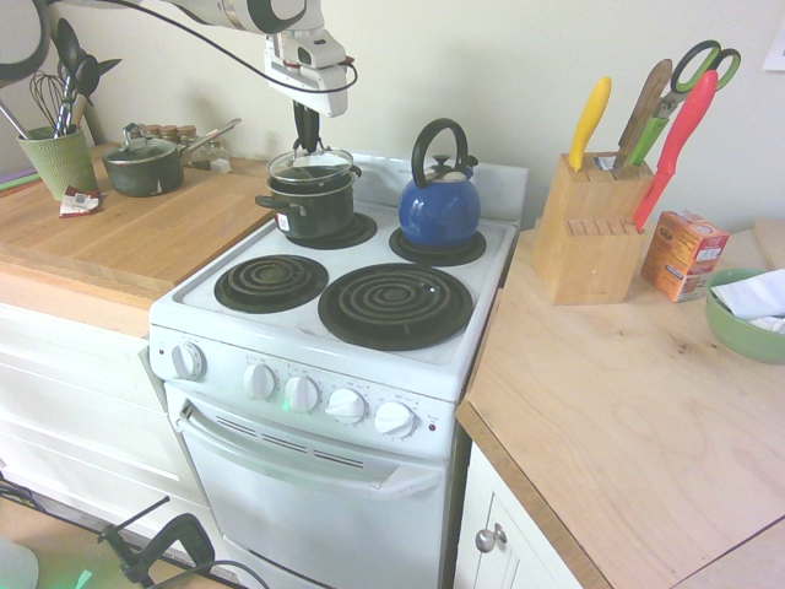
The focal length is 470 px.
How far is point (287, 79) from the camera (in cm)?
82.2
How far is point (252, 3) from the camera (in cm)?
62.5
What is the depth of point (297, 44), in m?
0.730
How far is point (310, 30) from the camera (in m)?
0.734
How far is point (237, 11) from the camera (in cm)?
64.3
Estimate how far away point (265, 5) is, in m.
0.632
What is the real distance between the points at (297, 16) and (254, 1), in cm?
7.0
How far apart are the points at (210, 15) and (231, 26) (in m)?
0.030
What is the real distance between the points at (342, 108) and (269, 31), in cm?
16.0
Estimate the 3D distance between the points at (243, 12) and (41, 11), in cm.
32.7
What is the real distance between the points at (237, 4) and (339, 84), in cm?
18.1
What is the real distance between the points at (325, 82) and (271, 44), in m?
0.180
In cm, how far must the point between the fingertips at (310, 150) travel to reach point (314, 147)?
1.2
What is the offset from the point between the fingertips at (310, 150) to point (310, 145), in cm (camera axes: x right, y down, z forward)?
0.3, -0.3, -2.0
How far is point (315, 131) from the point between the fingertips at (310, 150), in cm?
4.3
